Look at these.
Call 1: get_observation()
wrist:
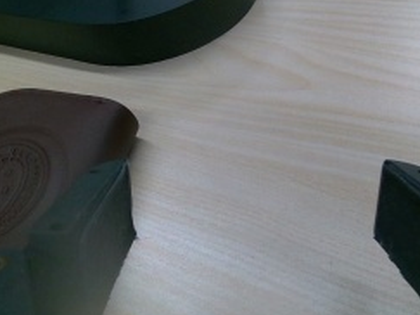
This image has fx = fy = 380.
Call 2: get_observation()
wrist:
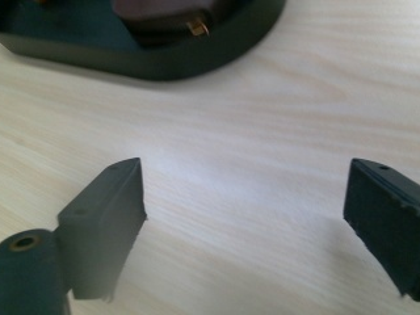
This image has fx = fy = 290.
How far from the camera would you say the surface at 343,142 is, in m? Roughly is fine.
0.14 meters.
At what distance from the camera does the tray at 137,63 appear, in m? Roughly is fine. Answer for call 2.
About 0.18 meters.
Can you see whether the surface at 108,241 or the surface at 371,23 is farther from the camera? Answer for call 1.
The surface at 371,23 is further away.
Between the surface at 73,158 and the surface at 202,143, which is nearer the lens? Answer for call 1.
The surface at 73,158 is in front.
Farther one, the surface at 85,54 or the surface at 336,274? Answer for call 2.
The surface at 85,54 is deeper.
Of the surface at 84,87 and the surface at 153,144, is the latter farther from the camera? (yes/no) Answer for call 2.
no
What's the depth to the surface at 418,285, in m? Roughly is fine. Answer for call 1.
Close to 0.08 meters.
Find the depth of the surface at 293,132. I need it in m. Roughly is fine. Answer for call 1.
Roughly 0.17 meters from the viewpoint.
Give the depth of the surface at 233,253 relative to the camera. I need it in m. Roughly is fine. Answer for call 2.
Estimated at 0.14 meters.
